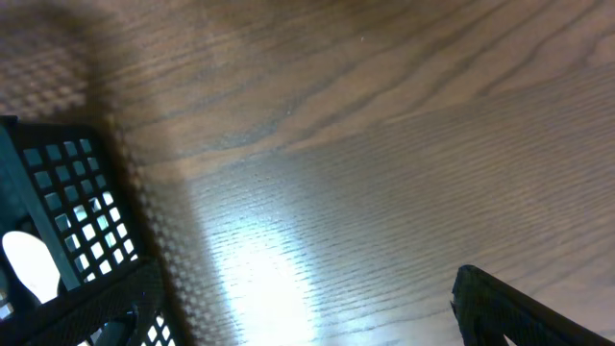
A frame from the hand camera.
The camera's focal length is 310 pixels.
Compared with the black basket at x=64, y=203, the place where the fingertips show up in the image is lower.
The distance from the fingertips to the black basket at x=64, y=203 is 0.150 meters.
